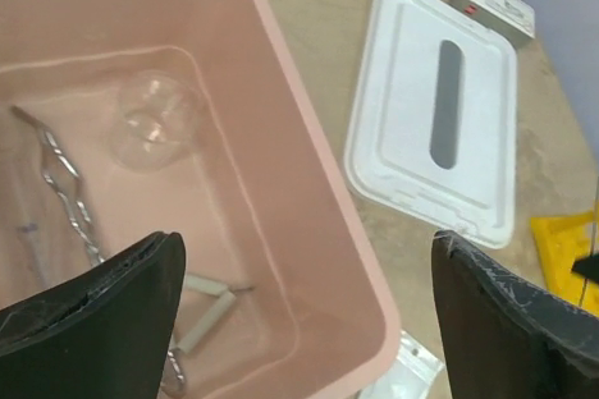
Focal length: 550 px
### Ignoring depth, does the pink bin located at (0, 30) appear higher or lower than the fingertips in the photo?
higher

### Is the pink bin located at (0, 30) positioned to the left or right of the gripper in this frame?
left

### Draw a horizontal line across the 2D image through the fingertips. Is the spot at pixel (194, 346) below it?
yes

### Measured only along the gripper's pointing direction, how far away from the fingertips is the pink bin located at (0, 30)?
0.196 m

